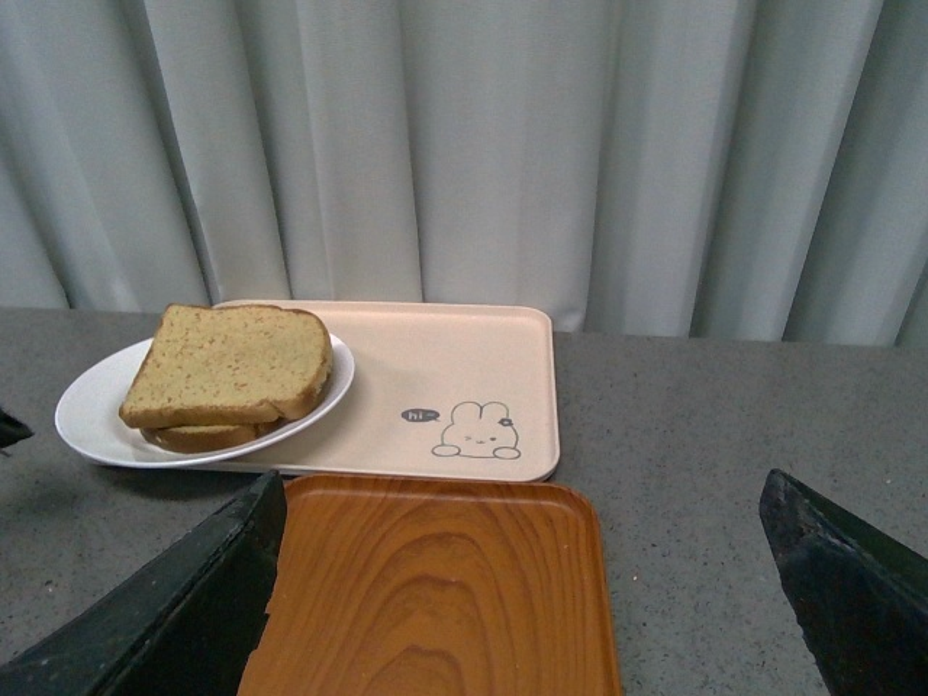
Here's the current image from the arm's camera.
To center the gripper on the wooden tray at (421, 586), go left or right?
A. left
B. right
A
Robot, how far forward along the gripper's axis is the wooden tray at (421, 586) from your fingertips?
A. 0.265 metres
B. 0.156 metres
B
